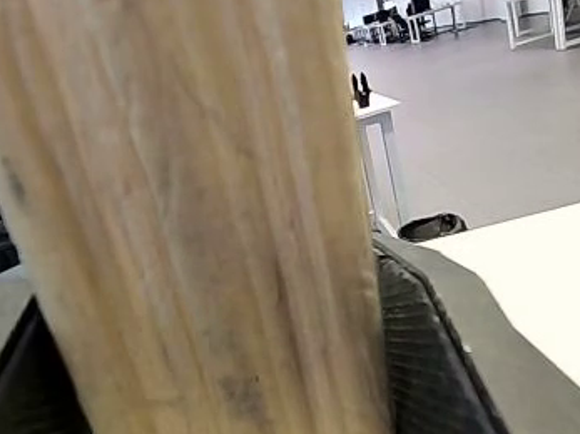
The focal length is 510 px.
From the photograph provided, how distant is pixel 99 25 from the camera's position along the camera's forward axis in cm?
5.7

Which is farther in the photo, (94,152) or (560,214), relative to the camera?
(560,214)

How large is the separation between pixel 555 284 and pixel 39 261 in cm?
62.7

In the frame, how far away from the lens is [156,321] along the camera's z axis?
6.5cm

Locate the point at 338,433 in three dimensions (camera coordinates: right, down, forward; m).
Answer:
(0.007, 0.032, 0.075)

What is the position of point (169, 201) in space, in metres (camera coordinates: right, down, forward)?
(-0.015, -0.002, 0.062)

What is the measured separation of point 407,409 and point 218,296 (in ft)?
0.10

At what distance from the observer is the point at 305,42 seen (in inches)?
2.46

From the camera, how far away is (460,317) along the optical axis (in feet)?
0.21

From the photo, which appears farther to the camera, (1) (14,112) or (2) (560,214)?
(2) (560,214)

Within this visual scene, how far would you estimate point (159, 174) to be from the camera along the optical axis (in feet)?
0.20

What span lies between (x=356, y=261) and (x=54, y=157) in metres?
0.04

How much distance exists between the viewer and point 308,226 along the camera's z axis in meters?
0.07

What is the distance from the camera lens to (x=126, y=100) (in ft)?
0.19

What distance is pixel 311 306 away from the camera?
0.07 metres

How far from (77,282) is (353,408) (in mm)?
43

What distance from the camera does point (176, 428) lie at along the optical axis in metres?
0.07

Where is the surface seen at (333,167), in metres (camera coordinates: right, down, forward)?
(0.005, -0.006, 0.066)

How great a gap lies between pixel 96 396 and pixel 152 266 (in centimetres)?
2.1
